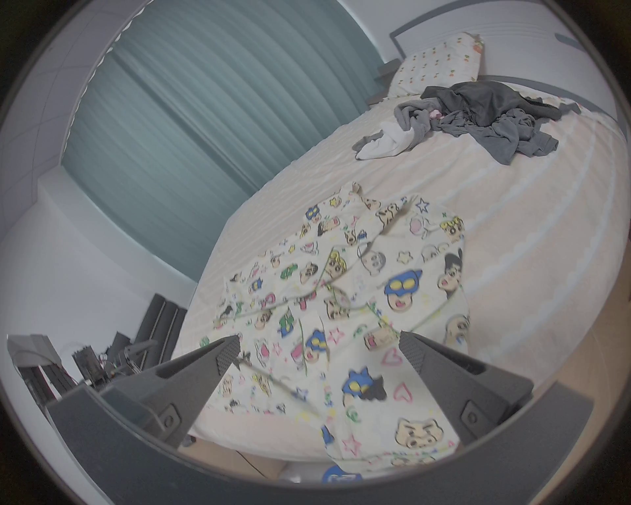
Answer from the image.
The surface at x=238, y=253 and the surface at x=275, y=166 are 107.1 centimetres apart.
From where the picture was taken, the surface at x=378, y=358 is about 16.5 centimetres away.
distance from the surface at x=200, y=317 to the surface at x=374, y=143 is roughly 85.7 centimetres
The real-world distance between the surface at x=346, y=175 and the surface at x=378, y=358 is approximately 49.2 centimetres.
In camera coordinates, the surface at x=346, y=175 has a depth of 49.9 centimetres.
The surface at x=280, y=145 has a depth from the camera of 130.9 centimetres.
